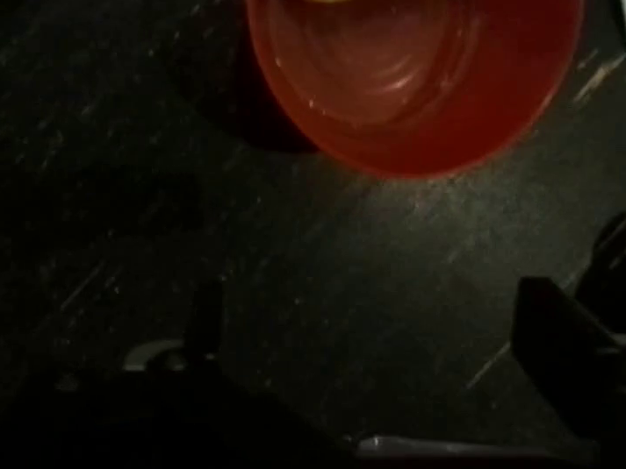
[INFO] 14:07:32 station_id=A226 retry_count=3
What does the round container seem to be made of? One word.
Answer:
Plastic
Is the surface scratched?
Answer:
Yes, it has light scratches.
What's the z-distance of point 271,169 from the camera? (in millimetres) Answer in a sentence.
Answer:
Relative to the camera, point 271,169 sits at a depth of 261 mm.
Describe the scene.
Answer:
A round red container sits on a dark, scratched surface, with a bit of something yellow visible at the top edge of the photo. The lighting is dim, and dark shapes that look like gripper parts show at the lower left and right.
Which one is closer up, point 339,413 or point 89,276? Answer in a sentence.
Answer:
Comparing point 339,413 with point 89,276, the nearer to the camera is point 89,276.
In terms of distance to the camera, which is greater: the red bowl at 514,79 or point 585,128? Answer in a sentence.
Answer:
Of the two, the red bowl at 514,79 and point 585,128, the farther is point 585,128.
Point 270,301: less than 400 mm from camera?
Answer:
Yep
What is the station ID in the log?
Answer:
A226
